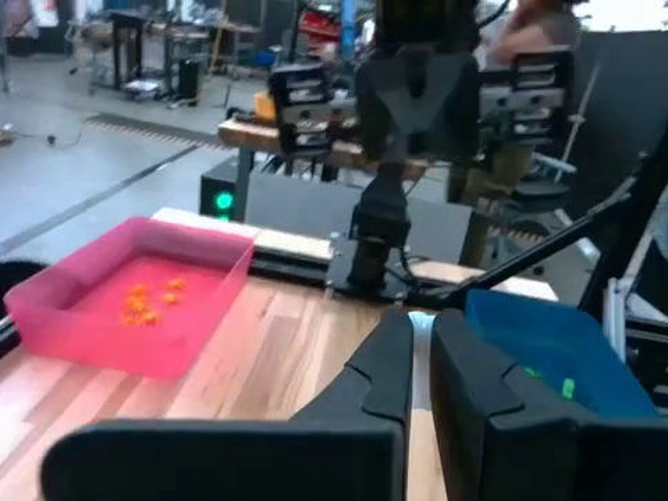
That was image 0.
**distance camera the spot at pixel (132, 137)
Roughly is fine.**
4.3 m.

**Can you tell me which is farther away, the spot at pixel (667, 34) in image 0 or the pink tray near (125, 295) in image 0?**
The spot at pixel (667, 34) in image 0.

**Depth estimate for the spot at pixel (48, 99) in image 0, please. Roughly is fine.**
4.9 m.

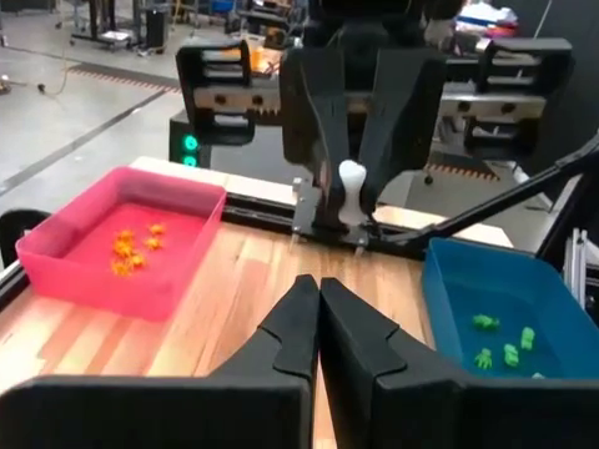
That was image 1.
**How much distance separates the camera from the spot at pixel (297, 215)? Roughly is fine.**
0.7 m.

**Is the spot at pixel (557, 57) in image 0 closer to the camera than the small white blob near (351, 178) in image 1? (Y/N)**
N.

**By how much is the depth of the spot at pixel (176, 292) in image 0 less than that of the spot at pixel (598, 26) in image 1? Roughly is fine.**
2.2 m.

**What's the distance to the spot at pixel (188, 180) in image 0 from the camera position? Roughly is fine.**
3.5 m.

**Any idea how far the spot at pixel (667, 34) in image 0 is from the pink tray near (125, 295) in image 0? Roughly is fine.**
3.7 m.

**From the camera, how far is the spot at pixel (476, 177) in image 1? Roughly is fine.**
3.4 m.

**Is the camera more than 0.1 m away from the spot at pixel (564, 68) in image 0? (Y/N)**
Y.

